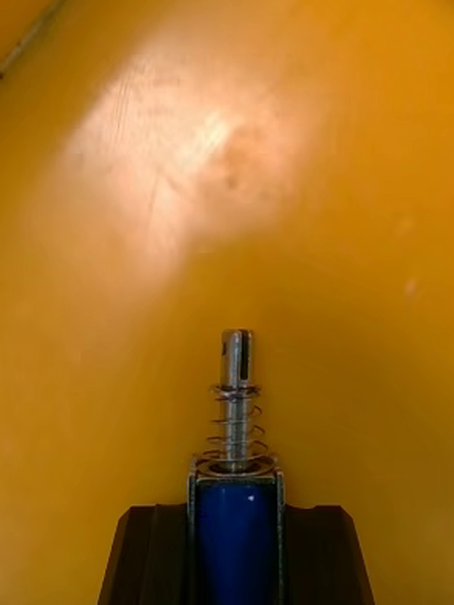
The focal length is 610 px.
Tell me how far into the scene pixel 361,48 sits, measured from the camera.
around 10.9 cm
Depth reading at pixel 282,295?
around 11.1 cm
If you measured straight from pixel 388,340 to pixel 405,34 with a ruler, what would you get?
around 5.7 cm
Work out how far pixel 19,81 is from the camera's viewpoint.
around 11.0 cm
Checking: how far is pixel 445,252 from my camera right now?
around 11.0 cm
